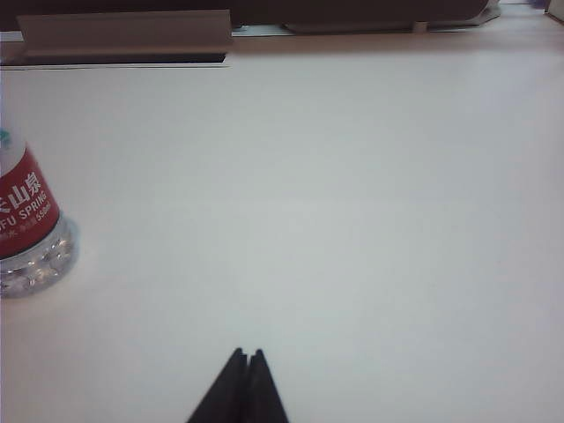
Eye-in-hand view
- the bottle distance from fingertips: 21.2cm
